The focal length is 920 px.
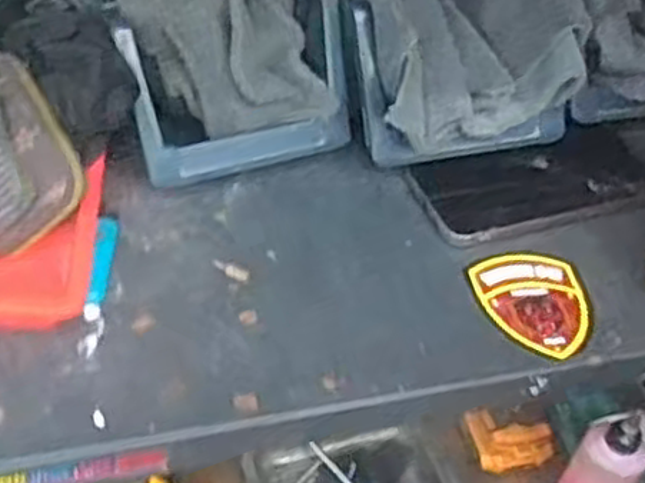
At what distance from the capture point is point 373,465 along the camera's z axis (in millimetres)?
895

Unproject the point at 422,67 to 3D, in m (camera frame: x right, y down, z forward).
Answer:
(0.060, -0.104, 0.557)

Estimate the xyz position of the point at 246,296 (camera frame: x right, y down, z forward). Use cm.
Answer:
(-4.5, 3.2, 54.3)

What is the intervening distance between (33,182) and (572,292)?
1.071 ft

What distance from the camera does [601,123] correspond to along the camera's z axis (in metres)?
0.65

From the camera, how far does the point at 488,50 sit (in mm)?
593

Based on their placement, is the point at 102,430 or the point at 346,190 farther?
the point at 346,190

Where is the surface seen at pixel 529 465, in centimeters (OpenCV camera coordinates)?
(19.8, 21.4, 90.3)

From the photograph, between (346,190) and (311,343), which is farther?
(346,190)

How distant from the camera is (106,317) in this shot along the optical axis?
0.52 meters

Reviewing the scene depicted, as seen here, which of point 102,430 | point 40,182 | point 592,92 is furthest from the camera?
point 592,92

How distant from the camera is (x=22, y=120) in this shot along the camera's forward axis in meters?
0.51

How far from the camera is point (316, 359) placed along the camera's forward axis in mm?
517

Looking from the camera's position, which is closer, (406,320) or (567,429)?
(406,320)

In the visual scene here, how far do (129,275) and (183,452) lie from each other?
0.402 ft

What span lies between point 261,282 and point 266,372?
0.07 meters

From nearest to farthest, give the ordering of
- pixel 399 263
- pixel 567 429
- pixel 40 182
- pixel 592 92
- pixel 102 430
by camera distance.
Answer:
pixel 102 430 < pixel 40 182 < pixel 399 263 < pixel 592 92 < pixel 567 429

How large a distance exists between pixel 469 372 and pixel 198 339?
6.02 inches

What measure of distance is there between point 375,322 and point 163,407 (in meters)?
0.13

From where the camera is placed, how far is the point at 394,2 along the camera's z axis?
560 millimetres

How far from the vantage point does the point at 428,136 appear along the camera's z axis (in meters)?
0.57

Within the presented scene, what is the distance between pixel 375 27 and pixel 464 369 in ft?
0.70

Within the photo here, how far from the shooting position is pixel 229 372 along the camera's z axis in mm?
501
